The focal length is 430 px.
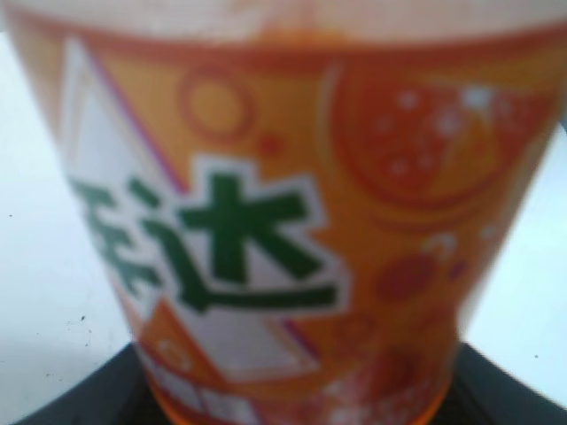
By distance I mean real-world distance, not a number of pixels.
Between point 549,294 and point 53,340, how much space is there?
0.222m

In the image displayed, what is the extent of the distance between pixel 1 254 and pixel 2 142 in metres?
0.103

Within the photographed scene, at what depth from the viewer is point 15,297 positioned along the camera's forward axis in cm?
19.8

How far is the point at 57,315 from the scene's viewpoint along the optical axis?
0.632ft

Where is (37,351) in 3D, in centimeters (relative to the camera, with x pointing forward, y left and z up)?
(17.9, 10.0, -6.3)

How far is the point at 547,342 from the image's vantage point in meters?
0.187

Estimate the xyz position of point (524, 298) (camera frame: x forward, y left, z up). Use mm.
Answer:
(204, -111, -47)

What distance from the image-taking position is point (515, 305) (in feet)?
0.661

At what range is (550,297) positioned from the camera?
0.204 meters

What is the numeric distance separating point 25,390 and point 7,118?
0.210 m

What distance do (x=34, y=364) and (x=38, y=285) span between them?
0.136 ft

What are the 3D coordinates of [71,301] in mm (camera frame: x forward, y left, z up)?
(199, 96, -47)

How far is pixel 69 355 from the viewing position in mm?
179

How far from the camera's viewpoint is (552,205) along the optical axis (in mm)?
251

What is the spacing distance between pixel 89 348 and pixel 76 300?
0.087ft

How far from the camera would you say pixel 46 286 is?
204 mm

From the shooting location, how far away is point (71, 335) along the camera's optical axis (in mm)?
187

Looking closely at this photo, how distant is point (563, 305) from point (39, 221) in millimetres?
263
